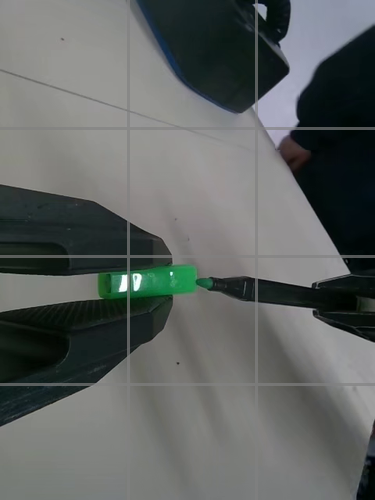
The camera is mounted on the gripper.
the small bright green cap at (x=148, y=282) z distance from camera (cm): 9
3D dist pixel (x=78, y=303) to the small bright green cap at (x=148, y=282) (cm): 2
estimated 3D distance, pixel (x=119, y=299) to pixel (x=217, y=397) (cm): 13
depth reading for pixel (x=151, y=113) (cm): 32
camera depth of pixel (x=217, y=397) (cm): 19
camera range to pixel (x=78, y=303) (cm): 8
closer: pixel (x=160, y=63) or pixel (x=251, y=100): pixel (x=160, y=63)
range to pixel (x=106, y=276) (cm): 9
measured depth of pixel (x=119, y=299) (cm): 9
